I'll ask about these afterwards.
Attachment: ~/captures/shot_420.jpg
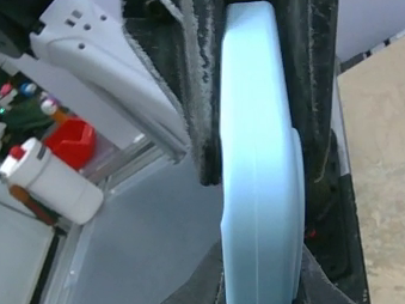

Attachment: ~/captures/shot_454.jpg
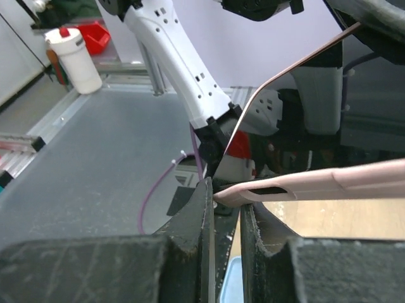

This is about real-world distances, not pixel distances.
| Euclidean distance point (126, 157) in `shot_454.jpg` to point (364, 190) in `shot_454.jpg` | 60.6 cm |
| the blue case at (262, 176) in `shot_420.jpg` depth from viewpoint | 8.1 cm |
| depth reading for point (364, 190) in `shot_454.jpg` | 5.9 cm |
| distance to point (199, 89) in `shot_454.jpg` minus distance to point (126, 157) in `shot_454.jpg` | -20.7 cm |
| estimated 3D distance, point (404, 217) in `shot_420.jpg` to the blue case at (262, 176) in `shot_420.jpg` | 43.7 cm |
